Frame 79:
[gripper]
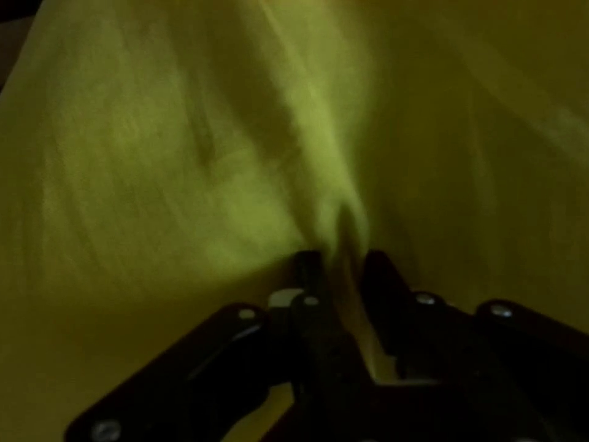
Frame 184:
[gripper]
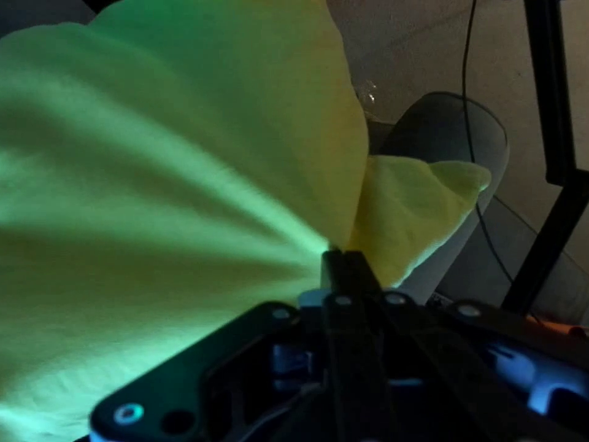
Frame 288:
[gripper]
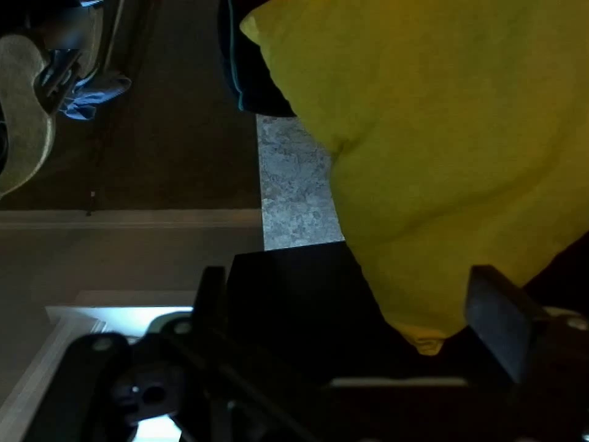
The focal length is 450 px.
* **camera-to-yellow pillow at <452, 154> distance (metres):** 0.401
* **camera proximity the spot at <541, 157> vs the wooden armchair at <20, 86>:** spot at <541, 157>
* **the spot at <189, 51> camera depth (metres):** 1.209
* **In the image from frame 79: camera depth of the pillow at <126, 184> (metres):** 0.142
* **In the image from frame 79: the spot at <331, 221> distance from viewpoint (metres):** 0.147
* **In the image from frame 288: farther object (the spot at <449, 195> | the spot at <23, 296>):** spot at <23, 296>
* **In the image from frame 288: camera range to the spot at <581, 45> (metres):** 0.357
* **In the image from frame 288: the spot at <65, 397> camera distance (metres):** 0.086
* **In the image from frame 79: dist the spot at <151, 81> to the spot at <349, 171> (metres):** 0.068
